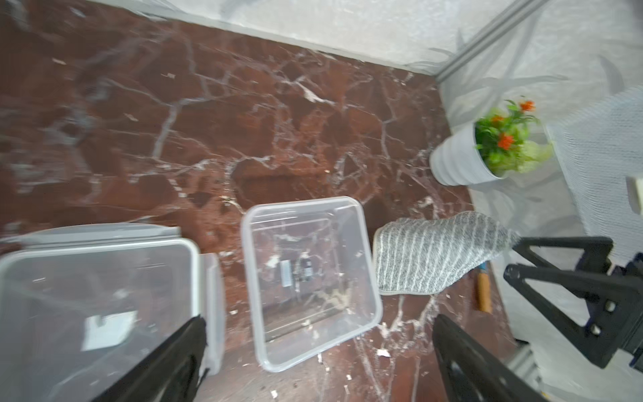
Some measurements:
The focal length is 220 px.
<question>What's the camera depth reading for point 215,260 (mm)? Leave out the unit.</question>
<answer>287</answer>
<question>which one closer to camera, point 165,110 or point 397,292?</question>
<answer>point 165,110</answer>
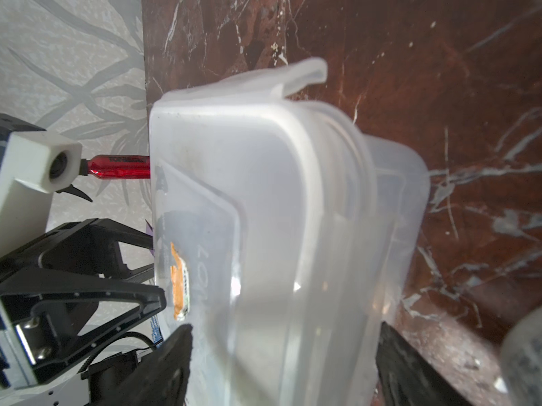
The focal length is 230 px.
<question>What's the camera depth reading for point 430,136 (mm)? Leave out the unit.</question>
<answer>98</answer>
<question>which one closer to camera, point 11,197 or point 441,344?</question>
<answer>point 441,344</answer>
